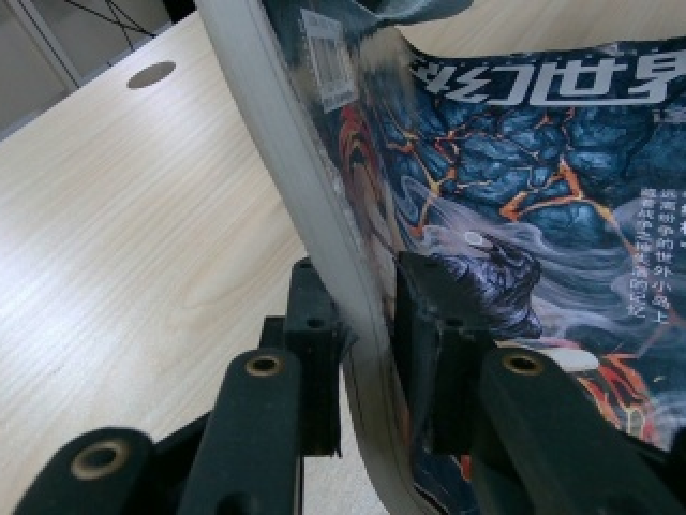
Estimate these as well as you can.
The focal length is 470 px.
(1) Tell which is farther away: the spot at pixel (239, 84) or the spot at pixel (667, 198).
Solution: the spot at pixel (667, 198)
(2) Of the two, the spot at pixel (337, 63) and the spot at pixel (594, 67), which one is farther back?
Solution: the spot at pixel (594, 67)
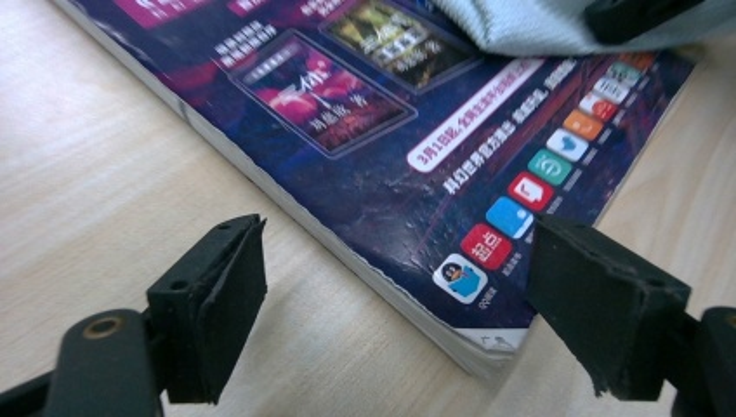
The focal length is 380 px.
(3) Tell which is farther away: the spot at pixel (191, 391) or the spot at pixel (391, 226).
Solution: the spot at pixel (391, 226)
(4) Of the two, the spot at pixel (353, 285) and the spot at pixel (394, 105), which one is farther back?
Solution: the spot at pixel (394, 105)
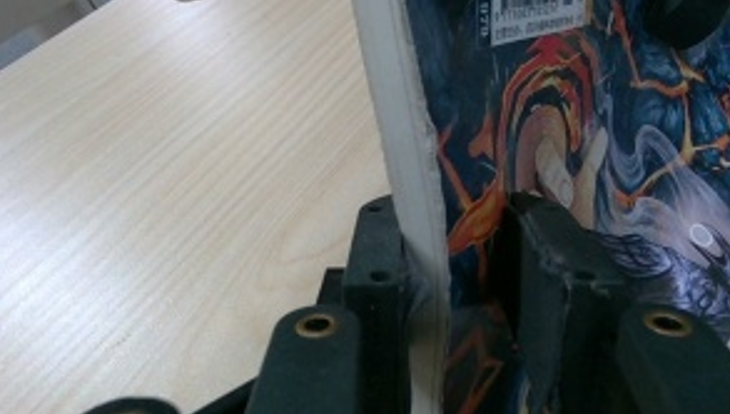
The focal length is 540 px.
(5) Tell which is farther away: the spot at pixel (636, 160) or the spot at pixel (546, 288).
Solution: the spot at pixel (636, 160)
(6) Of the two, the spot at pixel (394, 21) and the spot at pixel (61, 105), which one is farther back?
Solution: the spot at pixel (61, 105)
